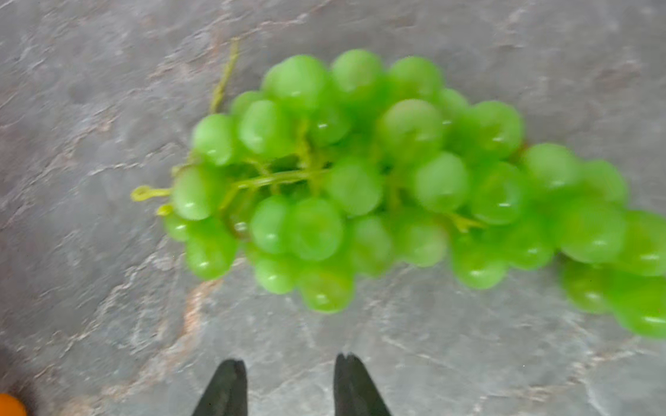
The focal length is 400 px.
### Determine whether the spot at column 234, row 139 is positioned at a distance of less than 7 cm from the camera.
nope

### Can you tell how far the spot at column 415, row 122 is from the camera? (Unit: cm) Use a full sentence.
The spot at column 415, row 122 has a depth from the camera of 12.3 cm.

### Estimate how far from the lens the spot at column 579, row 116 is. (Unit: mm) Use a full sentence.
Looking through the camera, the spot at column 579, row 116 is about 162 mm away.

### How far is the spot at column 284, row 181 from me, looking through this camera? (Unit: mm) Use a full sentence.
In this image, the depth of the spot at column 284, row 181 is roughly 149 mm.

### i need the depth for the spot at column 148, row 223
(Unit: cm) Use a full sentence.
The depth of the spot at column 148, row 223 is 18.5 cm.

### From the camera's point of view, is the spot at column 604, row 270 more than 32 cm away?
nope

